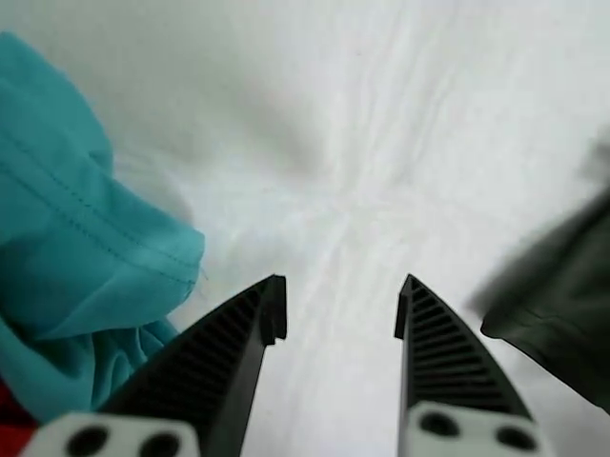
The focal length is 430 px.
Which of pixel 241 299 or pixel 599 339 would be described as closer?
pixel 241 299

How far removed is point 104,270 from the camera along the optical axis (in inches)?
4.90

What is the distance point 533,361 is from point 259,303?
142 mm

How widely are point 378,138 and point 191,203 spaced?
69 mm

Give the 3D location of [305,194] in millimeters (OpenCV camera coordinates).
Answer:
(0, -12, 153)

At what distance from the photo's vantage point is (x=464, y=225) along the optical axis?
0.160 m

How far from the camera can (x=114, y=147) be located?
0.144 metres

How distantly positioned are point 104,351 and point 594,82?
0.629ft

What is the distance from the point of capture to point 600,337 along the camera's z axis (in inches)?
6.76

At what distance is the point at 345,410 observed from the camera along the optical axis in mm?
204

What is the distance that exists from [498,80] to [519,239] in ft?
0.200

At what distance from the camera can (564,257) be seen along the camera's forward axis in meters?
0.165

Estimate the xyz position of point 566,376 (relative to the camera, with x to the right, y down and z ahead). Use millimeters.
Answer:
(107, 61, 176)

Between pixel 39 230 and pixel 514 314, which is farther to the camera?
pixel 514 314

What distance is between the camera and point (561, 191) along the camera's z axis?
0.155 meters

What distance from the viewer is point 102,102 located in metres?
0.137

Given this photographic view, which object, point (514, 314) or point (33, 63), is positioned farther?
point (514, 314)

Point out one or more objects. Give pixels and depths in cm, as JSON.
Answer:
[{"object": "teal shirt", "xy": [87, 219], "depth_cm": 12.3}]
